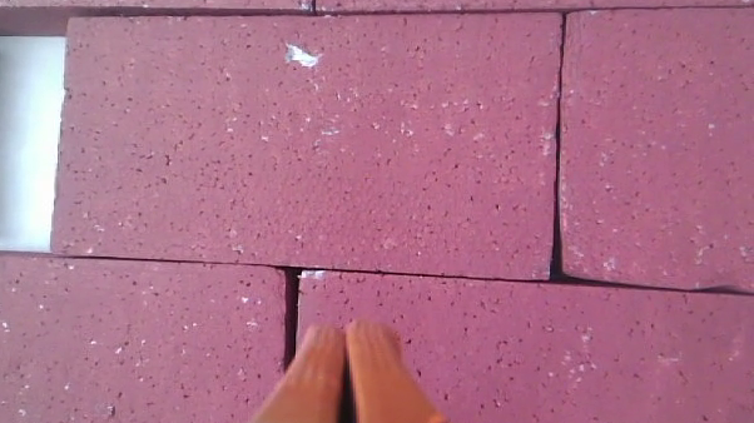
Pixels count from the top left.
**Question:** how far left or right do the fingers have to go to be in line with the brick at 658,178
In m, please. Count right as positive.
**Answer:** +0.131

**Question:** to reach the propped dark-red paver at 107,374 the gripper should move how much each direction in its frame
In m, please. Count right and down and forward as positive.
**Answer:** (-0.116, +0.110, +0.152)

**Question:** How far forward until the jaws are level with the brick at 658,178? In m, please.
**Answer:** 0.145

